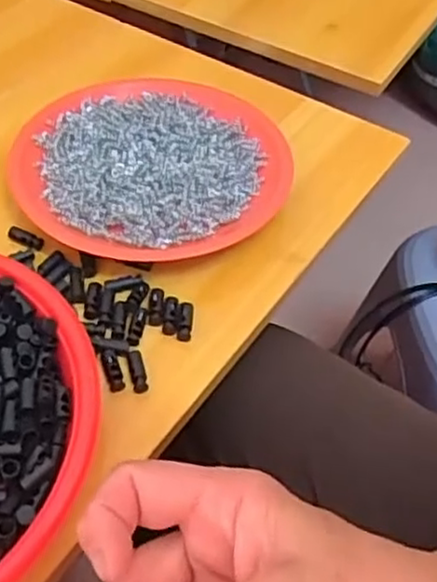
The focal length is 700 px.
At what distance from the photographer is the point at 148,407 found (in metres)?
0.392

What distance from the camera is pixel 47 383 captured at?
378 millimetres

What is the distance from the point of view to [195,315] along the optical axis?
1.421ft

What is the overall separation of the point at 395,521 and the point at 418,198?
104.1cm

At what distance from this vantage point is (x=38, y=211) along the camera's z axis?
459mm

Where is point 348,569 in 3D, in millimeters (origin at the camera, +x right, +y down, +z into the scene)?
(40, 86, 226)

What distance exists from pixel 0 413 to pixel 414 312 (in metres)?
0.485

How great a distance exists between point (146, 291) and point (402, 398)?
0.600 ft

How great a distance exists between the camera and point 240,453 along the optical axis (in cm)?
43.7

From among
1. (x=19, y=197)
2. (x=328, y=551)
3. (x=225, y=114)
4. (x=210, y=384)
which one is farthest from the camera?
(x=225, y=114)

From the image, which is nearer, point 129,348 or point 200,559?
point 200,559

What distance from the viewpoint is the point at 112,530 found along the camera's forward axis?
234mm

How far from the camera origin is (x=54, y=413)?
14.32 inches

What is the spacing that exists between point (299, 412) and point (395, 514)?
8.1 cm

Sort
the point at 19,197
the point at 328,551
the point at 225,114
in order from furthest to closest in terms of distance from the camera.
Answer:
the point at 225,114, the point at 19,197, the point at 328,551

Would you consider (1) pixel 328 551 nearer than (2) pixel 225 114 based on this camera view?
Yes

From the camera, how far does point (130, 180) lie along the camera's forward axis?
1.586 feet

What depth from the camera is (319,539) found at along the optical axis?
0.767ft

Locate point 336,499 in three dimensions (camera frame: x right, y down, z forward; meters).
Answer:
(0.069, 0.123, 0.428)

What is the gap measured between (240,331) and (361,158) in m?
0.201

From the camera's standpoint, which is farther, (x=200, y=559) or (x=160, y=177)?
(x=160, y=177)

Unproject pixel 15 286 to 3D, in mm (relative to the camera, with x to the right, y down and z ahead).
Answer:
(-120, -3, 407)
